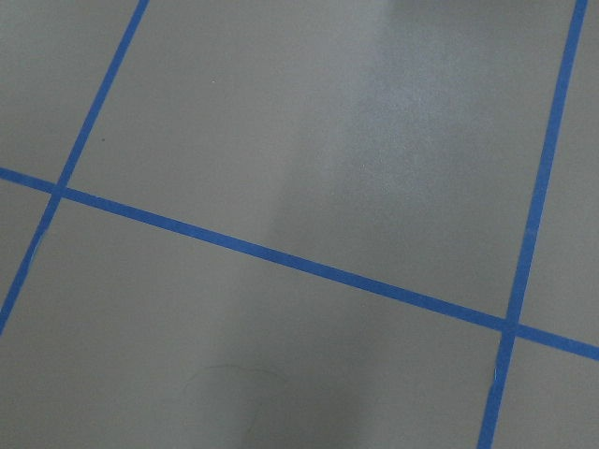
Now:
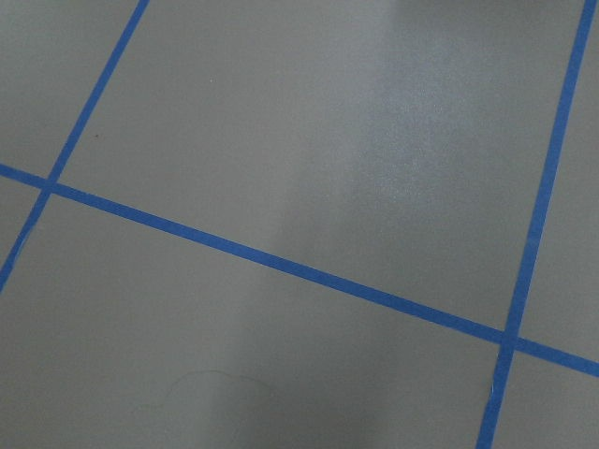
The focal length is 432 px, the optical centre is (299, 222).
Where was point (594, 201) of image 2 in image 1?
[589, 191]
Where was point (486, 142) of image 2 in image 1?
[484, 136]
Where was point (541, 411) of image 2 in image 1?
[541, 392]
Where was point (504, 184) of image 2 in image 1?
[503, 177]
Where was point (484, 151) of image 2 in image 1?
[482, 145]
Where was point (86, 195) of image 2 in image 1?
[96, 198]
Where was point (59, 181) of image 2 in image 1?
[68, 185]
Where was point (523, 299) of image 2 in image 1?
[523, 287]
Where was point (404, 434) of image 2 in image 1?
[413, 419]
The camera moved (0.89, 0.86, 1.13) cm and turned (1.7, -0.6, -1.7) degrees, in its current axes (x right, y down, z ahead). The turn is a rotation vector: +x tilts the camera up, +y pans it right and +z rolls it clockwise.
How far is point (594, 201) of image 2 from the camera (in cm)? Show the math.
Same point in image 1: (589, 191)
Lens distortion: small
Corrected for the turn = (589, 191) rotated by (-1.7, 0.6, 1.7) degrees = (596, 212)
Shift in y = 212 − 201 = 11 px
Pixels from centre = 212 − 222 = -10 px
Depth = (focal length × move down − pixels from centre × move ahead) ÷ shift = (432 × 0.86 − (-10) × 1.13) ÷ 11 = (371.52 − (-11.3)) ÷ 11 = 382.82 ÷ 11 = 34.8 cm
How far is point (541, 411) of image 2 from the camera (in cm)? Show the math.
Same point in image 1: (541, 392)
Lens distortion: small
Corrected for the turn = (541, 392) rotated by (-1.7, 0.6, 1.7) degrees = (545, 415)
Shift in x = 545 − 541 = 4 px, too small to triangulate
Estimated depth ≈ 30.9 cm
